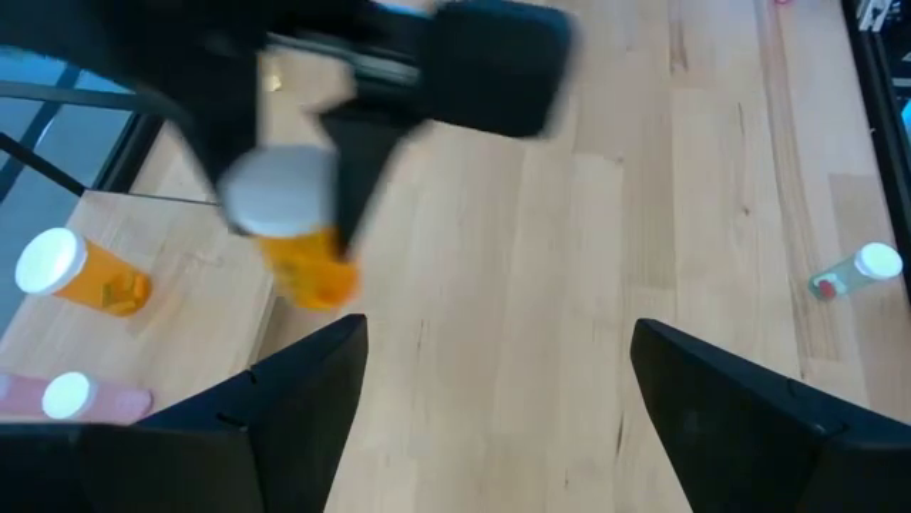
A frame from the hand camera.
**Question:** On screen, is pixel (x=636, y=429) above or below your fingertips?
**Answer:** below

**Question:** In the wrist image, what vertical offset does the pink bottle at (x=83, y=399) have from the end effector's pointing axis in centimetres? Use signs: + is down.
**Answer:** 11.4

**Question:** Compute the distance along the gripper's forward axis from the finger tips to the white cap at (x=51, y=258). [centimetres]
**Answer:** 18.2

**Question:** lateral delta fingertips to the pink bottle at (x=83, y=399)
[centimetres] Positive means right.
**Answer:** -23.3

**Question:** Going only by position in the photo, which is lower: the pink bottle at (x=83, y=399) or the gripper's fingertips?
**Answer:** the pink bottle at (x=83, y=399)

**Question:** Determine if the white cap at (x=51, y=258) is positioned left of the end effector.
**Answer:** yes

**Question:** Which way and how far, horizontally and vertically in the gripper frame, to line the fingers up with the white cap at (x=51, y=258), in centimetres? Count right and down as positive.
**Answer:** -27.7, 4.5

